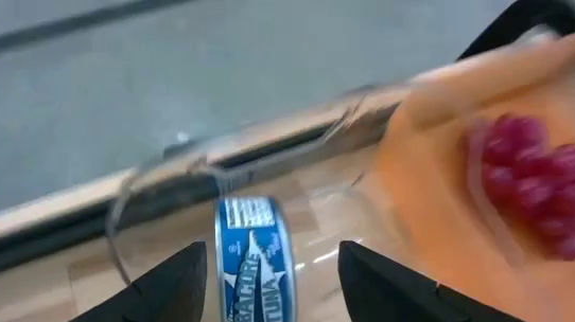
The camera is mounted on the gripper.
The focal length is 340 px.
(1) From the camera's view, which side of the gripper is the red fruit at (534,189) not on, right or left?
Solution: left
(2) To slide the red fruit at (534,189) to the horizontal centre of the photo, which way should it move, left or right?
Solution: left
